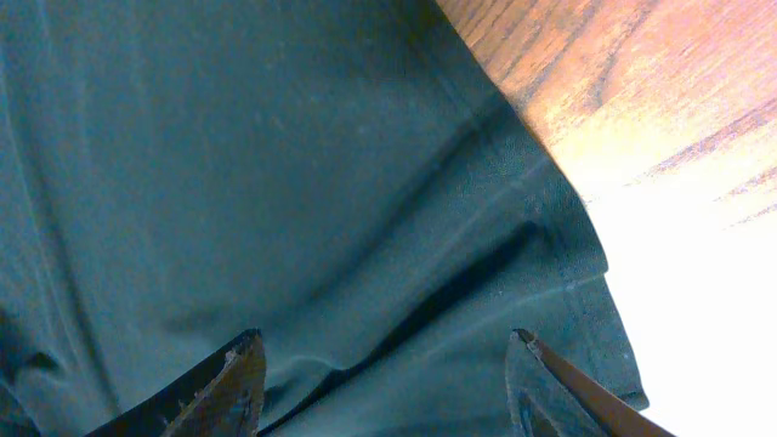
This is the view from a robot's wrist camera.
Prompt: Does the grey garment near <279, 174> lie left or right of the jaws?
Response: Left

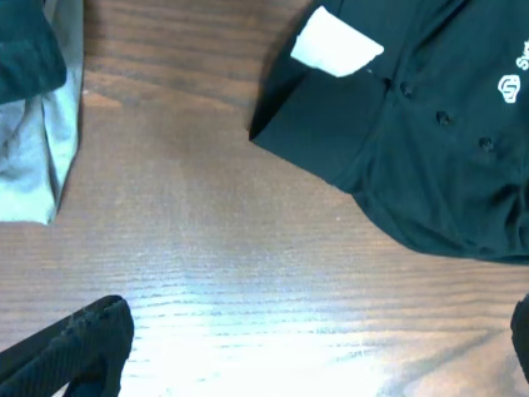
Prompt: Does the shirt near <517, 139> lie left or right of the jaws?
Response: Right

